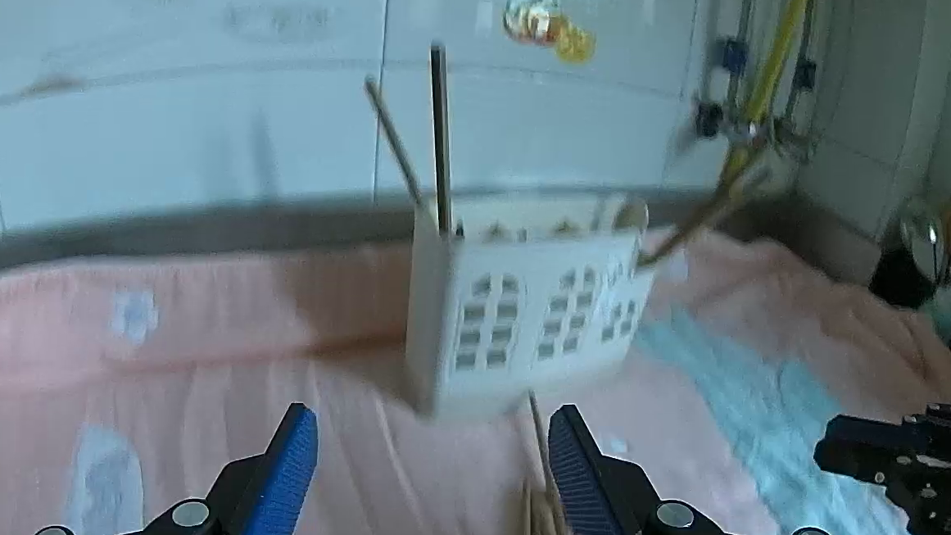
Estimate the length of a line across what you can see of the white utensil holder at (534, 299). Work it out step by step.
Actual span: about 14.2 cm
Edges: (526, 196), (531, 389)
Apparent span = sqrt((531 - 526)^2 + (389 - 196)^2) = 193 px
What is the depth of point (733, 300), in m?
0.538
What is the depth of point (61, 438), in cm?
28.2
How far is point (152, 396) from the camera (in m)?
0.336
